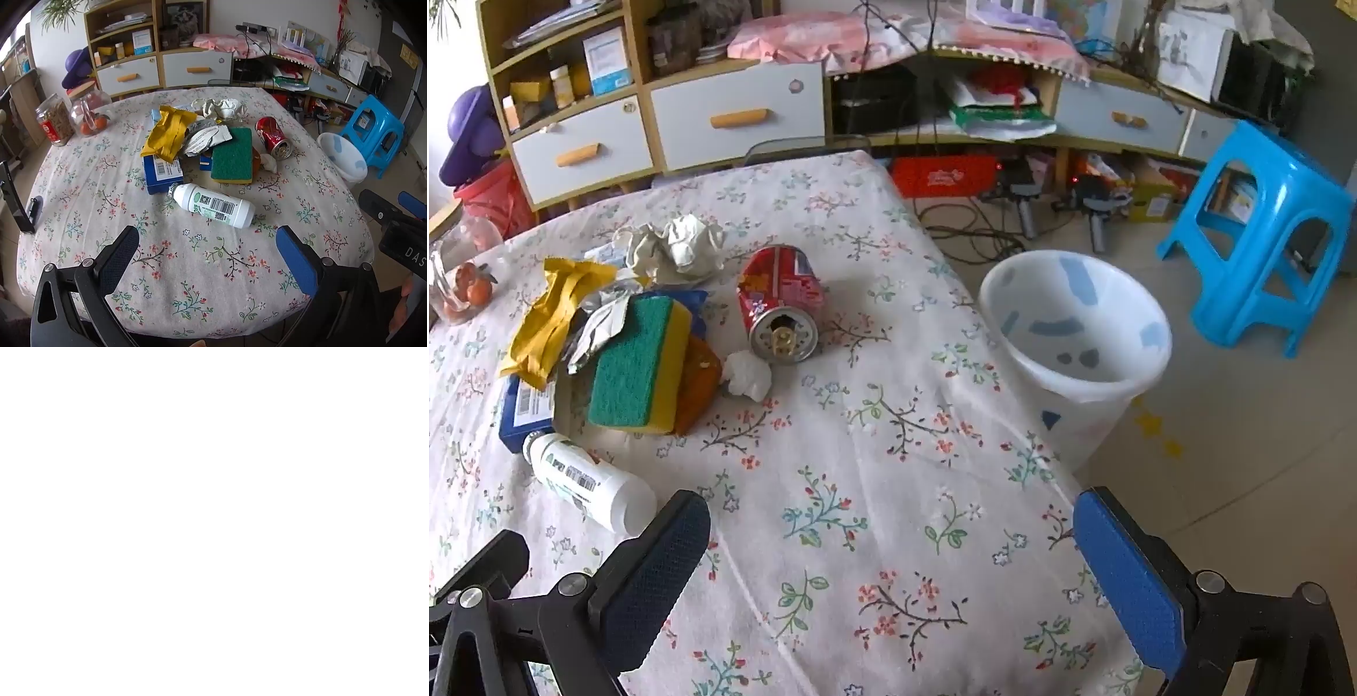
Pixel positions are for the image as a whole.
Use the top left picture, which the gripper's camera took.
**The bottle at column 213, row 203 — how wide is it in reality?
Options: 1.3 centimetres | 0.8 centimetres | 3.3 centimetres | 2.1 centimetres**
3.3 centimetres

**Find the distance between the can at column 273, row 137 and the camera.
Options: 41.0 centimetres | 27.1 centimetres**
27.1 centimetres

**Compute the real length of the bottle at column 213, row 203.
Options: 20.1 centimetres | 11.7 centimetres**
11.7 centimetres

